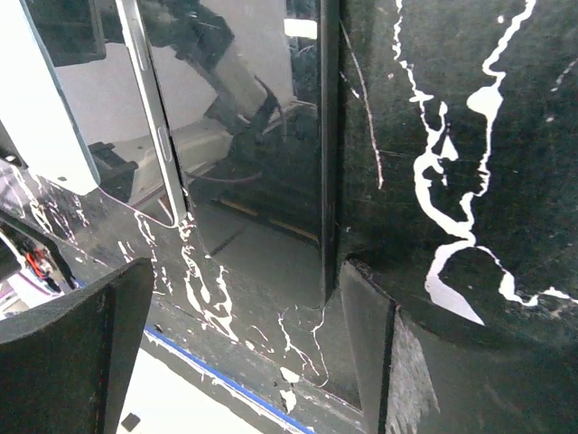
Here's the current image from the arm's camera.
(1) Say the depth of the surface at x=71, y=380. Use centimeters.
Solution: 8.3 centimeters
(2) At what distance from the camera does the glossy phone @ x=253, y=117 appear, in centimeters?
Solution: 13.1 centimeters
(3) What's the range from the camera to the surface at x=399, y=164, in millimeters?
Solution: 117 millimeters
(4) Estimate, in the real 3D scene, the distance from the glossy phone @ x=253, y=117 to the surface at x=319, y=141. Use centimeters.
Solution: 2.5 centimeters
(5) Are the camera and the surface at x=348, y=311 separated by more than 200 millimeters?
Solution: no
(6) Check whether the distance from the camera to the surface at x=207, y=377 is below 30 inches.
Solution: yes
